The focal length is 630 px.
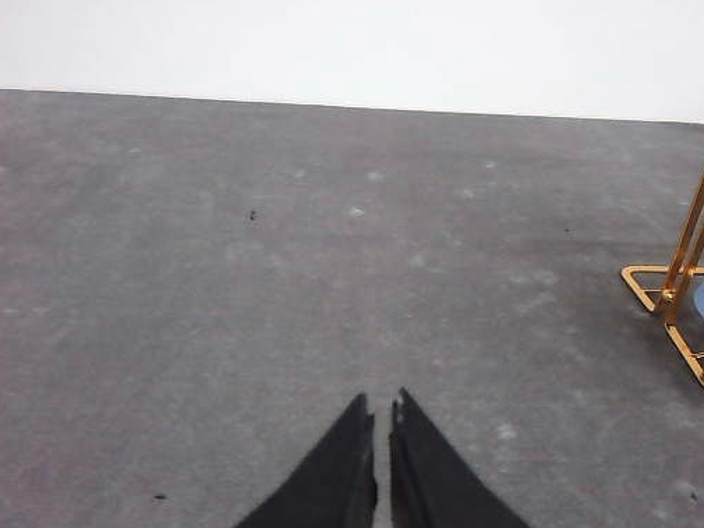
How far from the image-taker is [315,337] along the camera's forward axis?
0.34 m

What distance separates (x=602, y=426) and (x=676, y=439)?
0.110 feet

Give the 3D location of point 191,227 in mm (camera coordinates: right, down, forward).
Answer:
(-111, -25, 446)

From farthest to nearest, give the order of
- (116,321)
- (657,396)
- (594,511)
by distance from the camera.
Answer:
(116,321)
(657,396)
(594,511)

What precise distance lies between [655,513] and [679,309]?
166mm

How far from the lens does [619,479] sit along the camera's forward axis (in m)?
0.27

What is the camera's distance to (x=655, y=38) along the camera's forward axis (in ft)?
2.17

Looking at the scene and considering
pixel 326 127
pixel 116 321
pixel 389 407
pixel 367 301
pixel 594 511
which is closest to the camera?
pixel 389 407

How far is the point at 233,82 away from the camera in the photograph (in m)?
0.69

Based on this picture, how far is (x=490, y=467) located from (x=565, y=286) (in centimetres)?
16.7

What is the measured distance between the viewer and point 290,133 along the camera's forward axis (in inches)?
24.53

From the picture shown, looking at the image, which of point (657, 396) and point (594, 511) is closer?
point (594, 511)

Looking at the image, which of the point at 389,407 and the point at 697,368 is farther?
the point at 697,368

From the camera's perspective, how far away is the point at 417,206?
1.613 ft

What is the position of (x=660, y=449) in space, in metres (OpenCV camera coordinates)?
(0.140, 0.084, 0.284)

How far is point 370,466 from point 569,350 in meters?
0.27

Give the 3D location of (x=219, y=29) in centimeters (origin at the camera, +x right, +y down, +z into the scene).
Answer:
(-13.6, -24.1, 66.0)

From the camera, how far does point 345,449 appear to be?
0.10 meters

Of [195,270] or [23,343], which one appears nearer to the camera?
[23,343]

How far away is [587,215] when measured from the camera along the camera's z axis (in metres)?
0.49

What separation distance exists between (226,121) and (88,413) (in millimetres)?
409

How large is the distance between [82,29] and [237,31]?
15.6 centimetres

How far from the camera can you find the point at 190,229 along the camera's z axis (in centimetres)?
44.4
